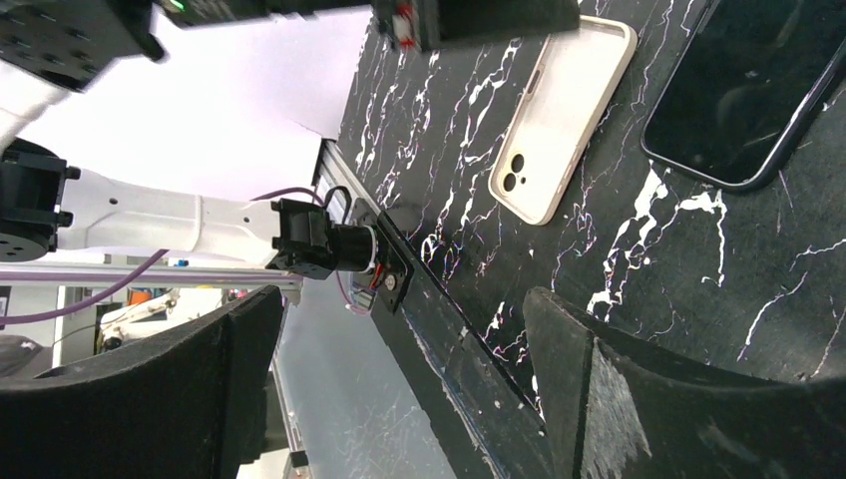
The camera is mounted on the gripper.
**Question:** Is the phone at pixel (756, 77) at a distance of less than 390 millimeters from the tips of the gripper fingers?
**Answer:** Yep.

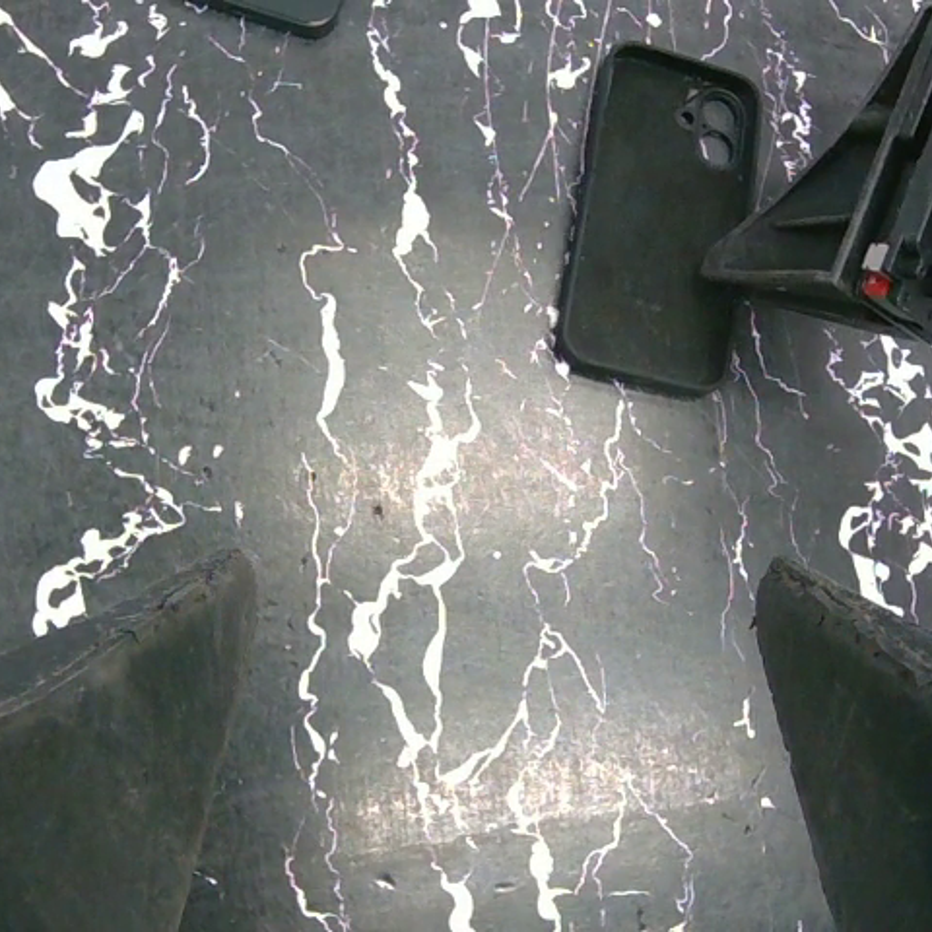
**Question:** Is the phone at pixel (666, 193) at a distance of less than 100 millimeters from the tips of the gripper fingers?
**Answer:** Nope.

